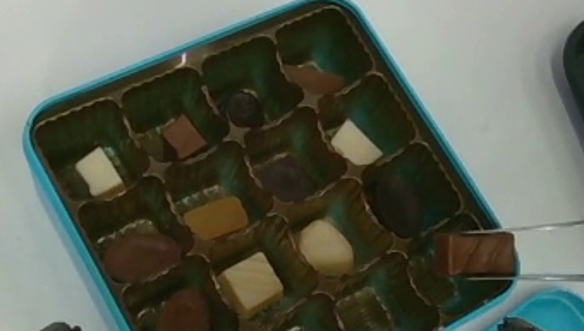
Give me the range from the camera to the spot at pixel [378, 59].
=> 389 millimetres
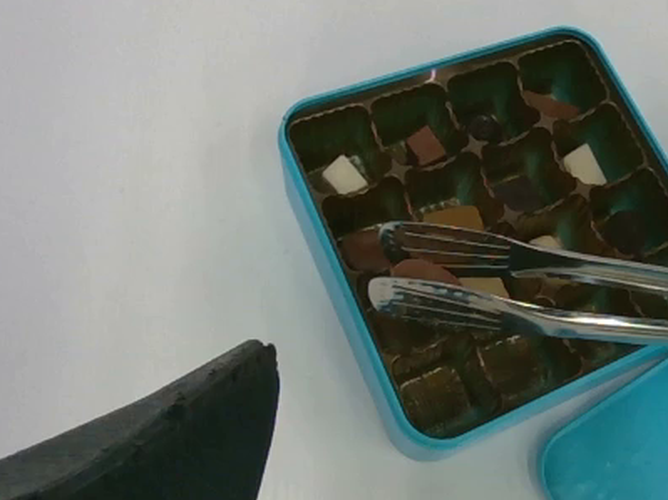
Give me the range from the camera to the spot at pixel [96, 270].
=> 398 millimetres
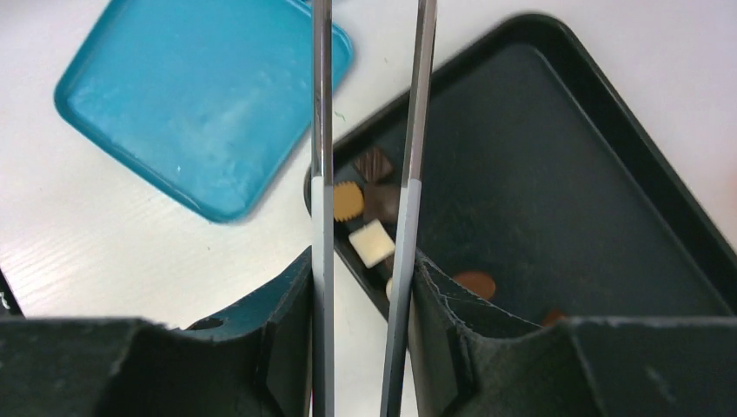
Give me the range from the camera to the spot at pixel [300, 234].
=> 303 millimetres
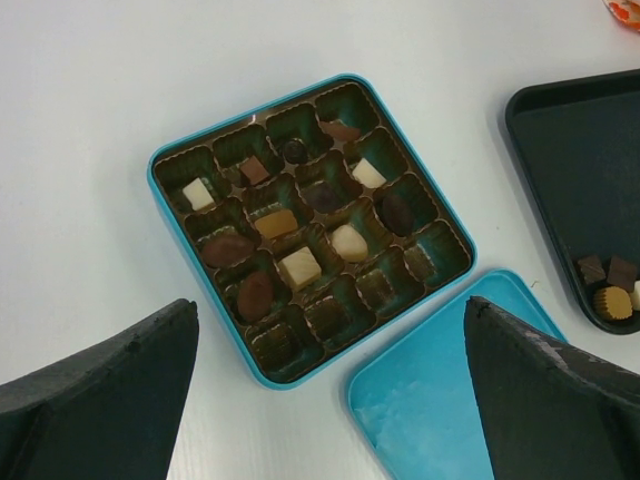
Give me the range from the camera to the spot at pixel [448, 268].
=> 348 millimetres
